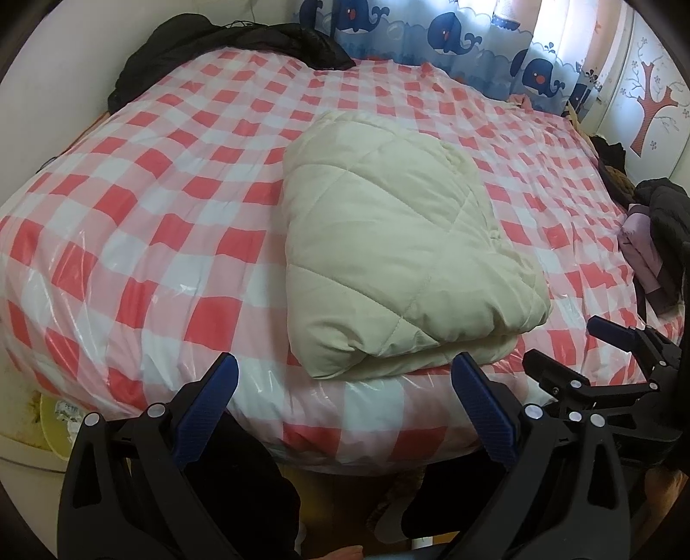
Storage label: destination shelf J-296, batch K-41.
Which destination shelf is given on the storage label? The destination shelf is J-296.
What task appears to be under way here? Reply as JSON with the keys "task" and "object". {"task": "folding", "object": "cream quilted garment"}
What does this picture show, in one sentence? A cream quilted item lies folded on a shiny red-and-white checked cover, with black gripper jaws in the foreground.
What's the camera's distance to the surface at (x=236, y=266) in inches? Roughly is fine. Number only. 12
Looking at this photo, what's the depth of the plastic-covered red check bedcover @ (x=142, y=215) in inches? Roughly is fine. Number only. 11
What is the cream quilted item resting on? A red-and-white checked cover
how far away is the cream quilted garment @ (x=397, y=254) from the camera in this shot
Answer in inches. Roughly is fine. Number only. 6
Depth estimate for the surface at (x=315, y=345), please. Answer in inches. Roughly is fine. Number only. 6
